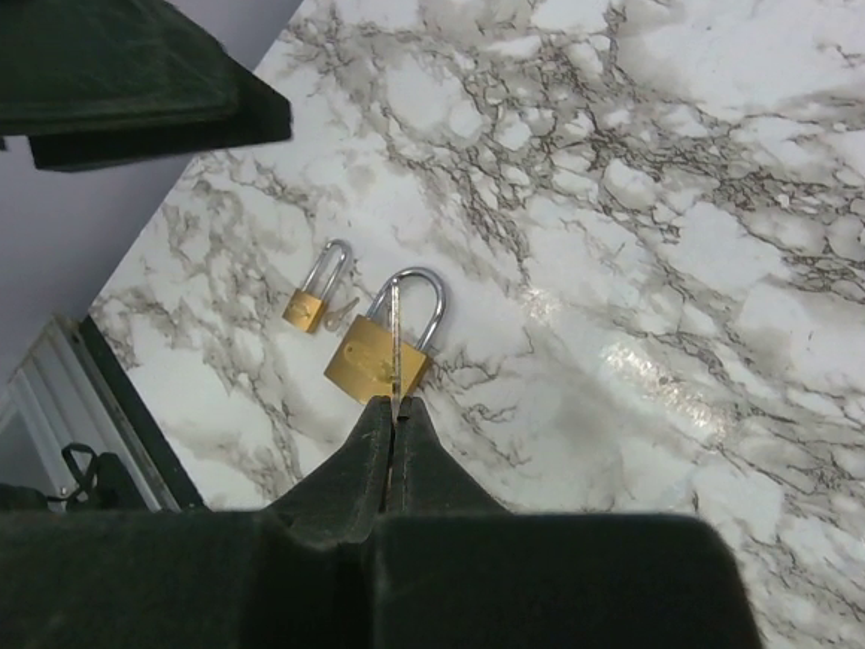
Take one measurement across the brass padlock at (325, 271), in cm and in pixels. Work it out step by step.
Actual size ≈ 7.5 cm
Opposite edges: (296, 325), (343, 240)
Apparent size = √((343 - 296)² + (325 - 240)²) = 97 px
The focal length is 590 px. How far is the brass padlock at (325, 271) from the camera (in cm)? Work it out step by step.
Depth = focal length × actual size / apparent size = 590 × 7.5 / 97 = 45.6 cm
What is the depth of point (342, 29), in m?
0.516
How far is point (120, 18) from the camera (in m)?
0.106
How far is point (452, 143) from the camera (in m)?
0.427
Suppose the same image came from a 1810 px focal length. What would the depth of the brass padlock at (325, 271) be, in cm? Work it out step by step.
Depth = focal length × actual size / apparent size = 1810 × 7.5 / 97 = 139.9 cm
